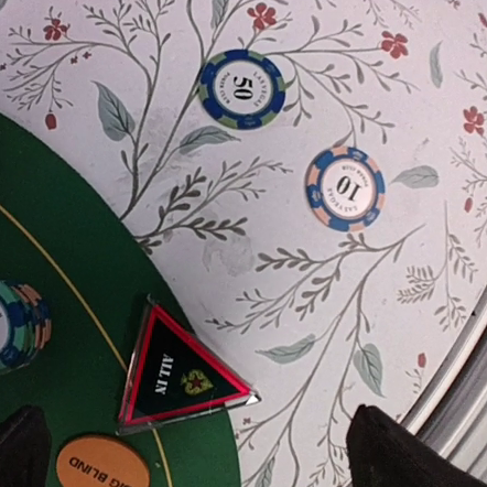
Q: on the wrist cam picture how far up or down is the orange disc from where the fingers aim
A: Down: 89 mm
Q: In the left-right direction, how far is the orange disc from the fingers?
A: Left: 48 mm
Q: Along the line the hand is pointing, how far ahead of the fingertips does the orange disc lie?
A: 32 mm
